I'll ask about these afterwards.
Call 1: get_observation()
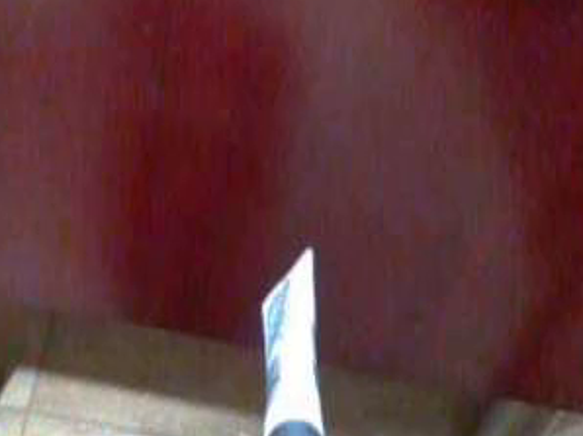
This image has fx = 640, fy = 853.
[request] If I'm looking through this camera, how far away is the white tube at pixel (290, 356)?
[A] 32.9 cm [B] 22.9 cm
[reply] [B]
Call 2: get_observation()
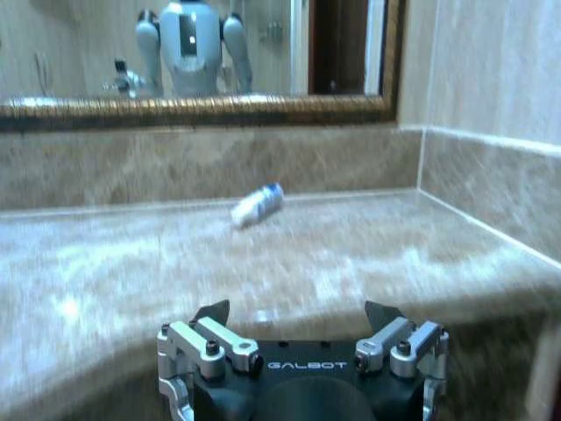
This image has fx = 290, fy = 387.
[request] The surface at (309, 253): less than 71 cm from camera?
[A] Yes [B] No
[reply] [A]
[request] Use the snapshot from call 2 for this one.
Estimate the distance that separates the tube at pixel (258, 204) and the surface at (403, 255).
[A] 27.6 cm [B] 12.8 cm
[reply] [A]
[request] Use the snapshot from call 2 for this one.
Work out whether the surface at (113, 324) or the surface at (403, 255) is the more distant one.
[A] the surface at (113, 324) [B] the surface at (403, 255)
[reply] [B]
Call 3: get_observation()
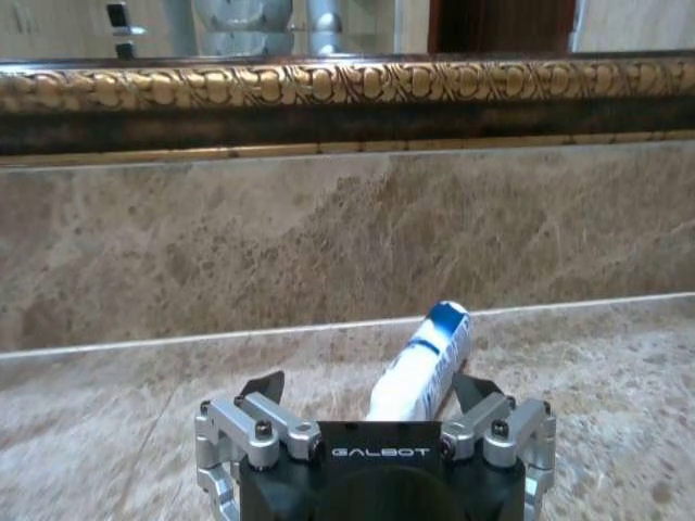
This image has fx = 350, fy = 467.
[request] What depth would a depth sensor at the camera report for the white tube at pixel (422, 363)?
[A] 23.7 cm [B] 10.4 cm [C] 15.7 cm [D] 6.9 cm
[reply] [A]
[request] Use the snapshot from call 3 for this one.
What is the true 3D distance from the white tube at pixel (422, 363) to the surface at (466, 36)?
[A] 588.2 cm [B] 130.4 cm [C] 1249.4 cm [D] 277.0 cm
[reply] [B]
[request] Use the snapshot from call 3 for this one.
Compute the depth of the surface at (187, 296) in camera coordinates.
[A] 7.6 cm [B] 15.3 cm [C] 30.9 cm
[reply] [C]
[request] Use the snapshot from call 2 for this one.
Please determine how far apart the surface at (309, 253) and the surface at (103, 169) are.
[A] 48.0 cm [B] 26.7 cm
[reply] [A]
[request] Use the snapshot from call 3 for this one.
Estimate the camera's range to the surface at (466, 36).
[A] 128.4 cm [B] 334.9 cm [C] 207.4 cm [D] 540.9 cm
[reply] [A]
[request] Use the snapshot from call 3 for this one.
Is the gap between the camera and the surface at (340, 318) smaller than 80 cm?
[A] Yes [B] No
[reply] [A]
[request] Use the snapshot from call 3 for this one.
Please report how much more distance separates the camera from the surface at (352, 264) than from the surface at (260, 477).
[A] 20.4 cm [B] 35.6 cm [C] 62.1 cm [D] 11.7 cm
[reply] [A]
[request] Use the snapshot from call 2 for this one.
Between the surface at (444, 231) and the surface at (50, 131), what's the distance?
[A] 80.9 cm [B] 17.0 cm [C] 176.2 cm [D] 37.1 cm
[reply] [A]
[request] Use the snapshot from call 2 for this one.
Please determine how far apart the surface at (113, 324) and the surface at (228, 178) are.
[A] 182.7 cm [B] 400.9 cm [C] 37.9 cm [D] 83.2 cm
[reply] [C]
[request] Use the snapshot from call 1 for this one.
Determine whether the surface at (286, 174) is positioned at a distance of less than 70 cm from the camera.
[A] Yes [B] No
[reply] [A]
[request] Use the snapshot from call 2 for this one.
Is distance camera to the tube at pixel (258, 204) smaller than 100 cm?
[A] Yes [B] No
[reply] [A]
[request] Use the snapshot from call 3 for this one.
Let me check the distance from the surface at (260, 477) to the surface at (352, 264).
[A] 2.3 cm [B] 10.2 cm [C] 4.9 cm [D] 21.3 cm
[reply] [D]
